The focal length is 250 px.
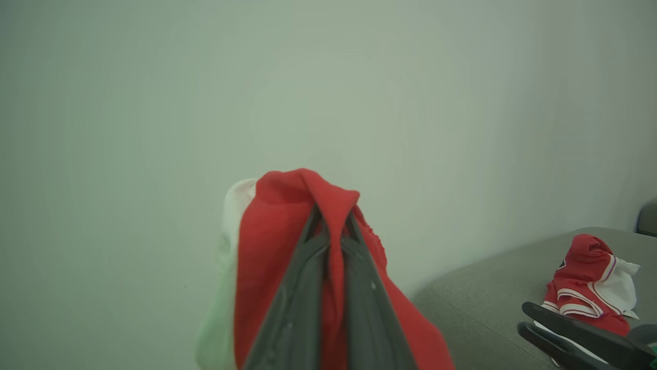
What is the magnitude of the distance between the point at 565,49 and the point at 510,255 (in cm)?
70.8

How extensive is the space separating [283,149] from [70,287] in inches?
16.27

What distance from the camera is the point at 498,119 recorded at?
703 millimetres

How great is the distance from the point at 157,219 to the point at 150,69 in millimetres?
238

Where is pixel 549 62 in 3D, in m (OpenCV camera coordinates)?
(0.699, -0.425, 0.750)

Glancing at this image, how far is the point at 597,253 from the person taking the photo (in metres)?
0.454

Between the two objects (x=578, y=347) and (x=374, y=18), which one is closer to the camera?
(x=578, y=347)

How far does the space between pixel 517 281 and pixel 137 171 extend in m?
0.828

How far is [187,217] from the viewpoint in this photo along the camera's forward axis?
42.5 cm

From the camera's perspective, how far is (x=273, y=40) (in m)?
0.426

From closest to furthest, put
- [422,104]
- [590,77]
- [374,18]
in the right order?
[374,18]
[422,104]
[590,77]

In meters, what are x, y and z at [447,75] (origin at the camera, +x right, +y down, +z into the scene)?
(0.286, -0.293, 0.596)

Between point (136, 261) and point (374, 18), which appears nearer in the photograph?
point (136, 261)

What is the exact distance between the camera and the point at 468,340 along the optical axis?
1.630 ft

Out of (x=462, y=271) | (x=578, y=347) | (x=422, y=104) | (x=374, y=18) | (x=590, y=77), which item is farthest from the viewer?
(x=590, y=77)

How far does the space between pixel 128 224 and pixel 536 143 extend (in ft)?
3.688

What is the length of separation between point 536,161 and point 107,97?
1141 millimetres

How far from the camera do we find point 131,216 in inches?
15.30

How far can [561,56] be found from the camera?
77.0 centimetres

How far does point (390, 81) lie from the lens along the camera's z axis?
53.9 centimetres

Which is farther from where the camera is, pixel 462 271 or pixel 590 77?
pixel 590 77

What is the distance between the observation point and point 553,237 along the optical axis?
96.8 cm

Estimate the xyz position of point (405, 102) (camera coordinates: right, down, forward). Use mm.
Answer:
(174, -215, 567)
